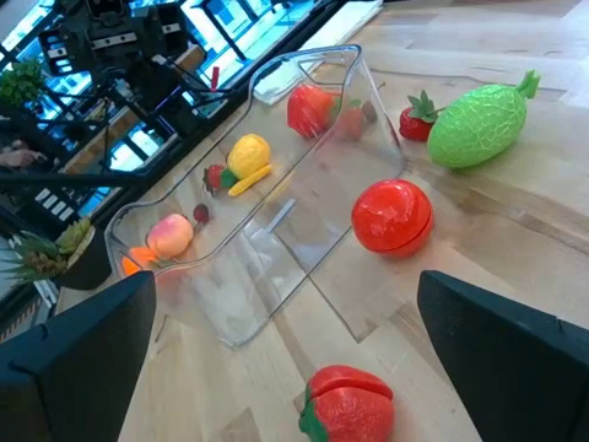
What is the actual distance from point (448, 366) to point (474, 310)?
19 mm

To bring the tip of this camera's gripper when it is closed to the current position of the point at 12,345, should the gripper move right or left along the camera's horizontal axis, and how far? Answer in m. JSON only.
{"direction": "left", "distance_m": 0.047}

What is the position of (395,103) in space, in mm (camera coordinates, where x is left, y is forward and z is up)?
(-104, 425, 122)

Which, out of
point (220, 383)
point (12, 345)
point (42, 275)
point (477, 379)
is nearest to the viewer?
point (12, 345)

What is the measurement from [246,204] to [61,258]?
0.968 feet

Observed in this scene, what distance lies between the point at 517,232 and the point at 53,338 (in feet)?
0.840

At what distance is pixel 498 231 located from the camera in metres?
0.259

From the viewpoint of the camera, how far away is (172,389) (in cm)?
33.2

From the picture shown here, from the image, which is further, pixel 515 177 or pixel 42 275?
pixel 42 275

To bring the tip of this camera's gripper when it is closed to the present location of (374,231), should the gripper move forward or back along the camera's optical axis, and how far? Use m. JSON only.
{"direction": "forward", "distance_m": 0.162}

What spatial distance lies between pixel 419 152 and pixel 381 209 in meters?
0.106

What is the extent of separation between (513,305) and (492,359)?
0.040 feet

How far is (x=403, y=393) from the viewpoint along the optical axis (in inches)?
8.87

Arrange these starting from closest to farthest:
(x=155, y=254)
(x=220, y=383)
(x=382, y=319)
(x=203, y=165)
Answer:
1. (x=382, y=319)
2. (x=220, y=383)
3. (x=155, y=254)
4. (x=203, y=165)

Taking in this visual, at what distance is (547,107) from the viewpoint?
0.992 ft

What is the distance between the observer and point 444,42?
0.447m

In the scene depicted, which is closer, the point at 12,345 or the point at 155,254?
the point at 12,345

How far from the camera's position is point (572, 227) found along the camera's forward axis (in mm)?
234

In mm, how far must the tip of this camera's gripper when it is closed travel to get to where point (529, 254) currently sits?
183

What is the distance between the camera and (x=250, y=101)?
2.305 feet

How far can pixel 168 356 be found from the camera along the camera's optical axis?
1.198 ft

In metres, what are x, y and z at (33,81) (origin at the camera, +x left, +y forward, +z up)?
(1.170, 1.686, 0.625)

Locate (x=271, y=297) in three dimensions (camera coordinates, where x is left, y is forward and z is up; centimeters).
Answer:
(2.0, 33.8, -6.5)

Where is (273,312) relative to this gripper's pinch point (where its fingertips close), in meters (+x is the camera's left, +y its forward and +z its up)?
(0.020, 0.216, -0.056)

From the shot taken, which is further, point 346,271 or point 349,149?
point 349,149

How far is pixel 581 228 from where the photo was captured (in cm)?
23.1

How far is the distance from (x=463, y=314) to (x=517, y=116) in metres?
0.232
